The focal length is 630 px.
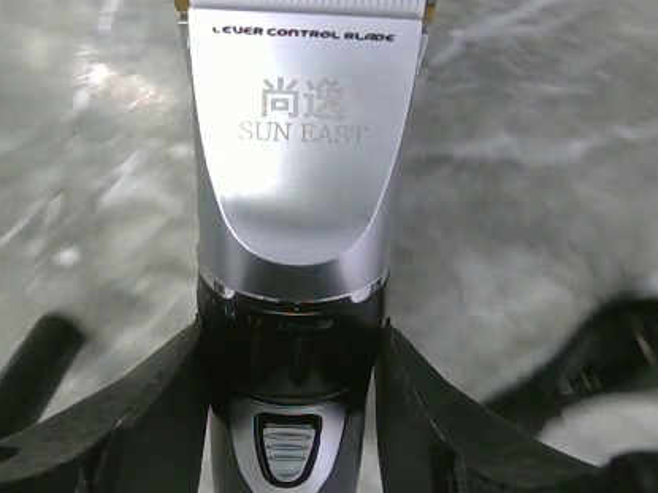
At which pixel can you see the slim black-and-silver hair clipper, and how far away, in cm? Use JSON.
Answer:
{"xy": [298, 186], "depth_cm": 10.9}

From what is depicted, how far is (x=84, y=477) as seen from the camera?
6.8 centimetres

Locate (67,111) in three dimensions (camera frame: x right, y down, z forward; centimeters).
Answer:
(-7.8, -4.0, 18.4)

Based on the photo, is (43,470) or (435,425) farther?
(435,425)

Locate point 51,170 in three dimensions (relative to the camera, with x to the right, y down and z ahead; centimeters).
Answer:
(-8.7, -2.4, 19.3)

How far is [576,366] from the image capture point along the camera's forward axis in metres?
0.211

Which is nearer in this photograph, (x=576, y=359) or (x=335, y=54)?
(x=335, y=54)

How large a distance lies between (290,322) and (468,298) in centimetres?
11.1

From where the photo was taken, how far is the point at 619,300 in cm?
20.8

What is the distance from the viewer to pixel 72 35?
0.174 m

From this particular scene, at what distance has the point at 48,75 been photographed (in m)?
0.179

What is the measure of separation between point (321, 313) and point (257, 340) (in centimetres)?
1.4

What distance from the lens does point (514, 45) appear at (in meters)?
0.175

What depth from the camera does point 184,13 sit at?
0.337ft

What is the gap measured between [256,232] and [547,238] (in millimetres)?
124

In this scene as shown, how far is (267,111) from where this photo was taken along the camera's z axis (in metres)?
0.105

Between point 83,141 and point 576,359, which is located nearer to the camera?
point 83,141

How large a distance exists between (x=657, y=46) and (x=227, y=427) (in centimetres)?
15.3
